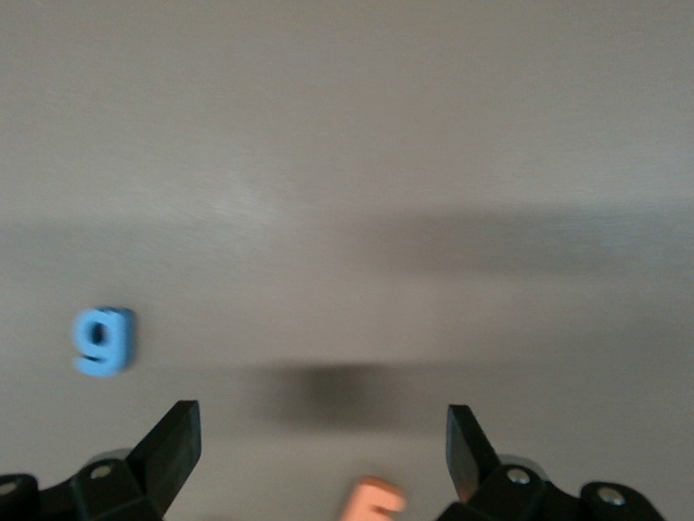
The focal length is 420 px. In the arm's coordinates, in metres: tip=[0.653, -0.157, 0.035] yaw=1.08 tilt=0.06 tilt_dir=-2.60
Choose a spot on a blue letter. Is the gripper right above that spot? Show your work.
Blue letter: at (102, 331)
Where the gripper would land: (333, 387)
Error right in the image ≈ -0.115 m
Error up in the image ≈ 0.029 m
Image right, in the arm's axes = (cos(yaw), sin(yaw)) = (cos(1.08), sin(1.08)) = (0.471, 0.882)
Image up, in the arm's axes = (-sin(yaw), cos(yaw)) = (-0.882, 0.471)
Move = error right * image right + error up * image up = -0.115 * (0.471, 0.882) + 0.029 * (-0.882, 0.471) = (-0.080, -0.088) m
Goal = tip + move = (0.653, -0.157) + (-0.080, -0.088) = (0.573, -0.245) m
Distance to move = sqrt((-0.080)^2 + (-0.088)^2) = 0.119 m
Lined up (within 0.02 m)? 0.119 >= 0.02, so no
